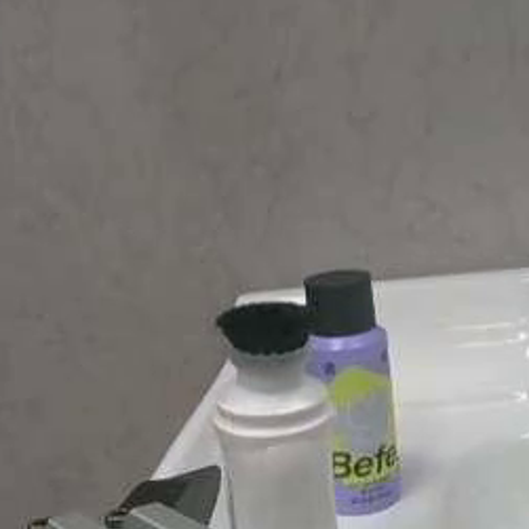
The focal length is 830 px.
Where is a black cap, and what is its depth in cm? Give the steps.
Location: (264, 329)
Edges: (220, 328), (308, 328)
Span in pixels = 308 - 220 = 88 px
True span: about 2.8 cm
Distance from the camera = focal length * true span / span in pixels = 830 * 2.8 / 88 = 26.4 cm
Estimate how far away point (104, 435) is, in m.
0.671
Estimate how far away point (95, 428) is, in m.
0.670
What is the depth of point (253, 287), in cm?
63.2
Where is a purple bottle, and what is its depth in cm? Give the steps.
Location: (353, 395)
Edges: (337, 270), (372, 514)
Span in pixels = sqrt((372 - 337)^2 + (514 - 270)^2) = 246 px
True span: about 12.5 cm
Distance from the camera = focal length * true span / span in pixels = 830 * 12.5 / 246 = 42.2 cm
